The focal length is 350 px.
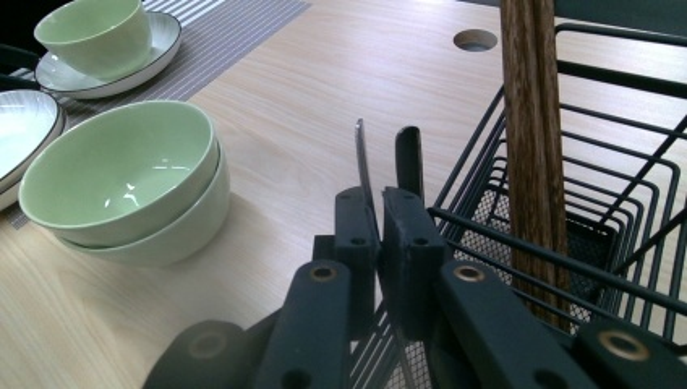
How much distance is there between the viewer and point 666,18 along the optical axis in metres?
0.772

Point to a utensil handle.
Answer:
[362, 159]

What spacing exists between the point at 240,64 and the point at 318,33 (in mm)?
111

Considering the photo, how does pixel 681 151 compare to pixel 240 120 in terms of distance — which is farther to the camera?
pixel 240 120

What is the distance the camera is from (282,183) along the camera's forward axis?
311 mm

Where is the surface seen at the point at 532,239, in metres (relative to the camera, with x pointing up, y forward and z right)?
(-0.022, 0.165, 0.090)

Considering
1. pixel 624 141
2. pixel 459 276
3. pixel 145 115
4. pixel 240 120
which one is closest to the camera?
pixel 459 276

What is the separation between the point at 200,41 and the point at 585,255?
512mm

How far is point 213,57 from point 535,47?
0.414 m

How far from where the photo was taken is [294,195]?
0.991 ft

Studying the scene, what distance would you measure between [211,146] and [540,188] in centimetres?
19.1

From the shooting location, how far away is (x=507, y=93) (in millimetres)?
156

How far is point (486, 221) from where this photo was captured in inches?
10.35

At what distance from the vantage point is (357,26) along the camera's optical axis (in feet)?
1.516

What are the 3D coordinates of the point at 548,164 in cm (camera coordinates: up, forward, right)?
(1.3, 15.8, 9.3)

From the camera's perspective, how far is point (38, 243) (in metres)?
0.303

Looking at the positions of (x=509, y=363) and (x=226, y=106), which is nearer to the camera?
(x=509, y=363)

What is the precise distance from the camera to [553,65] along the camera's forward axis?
0.151 m
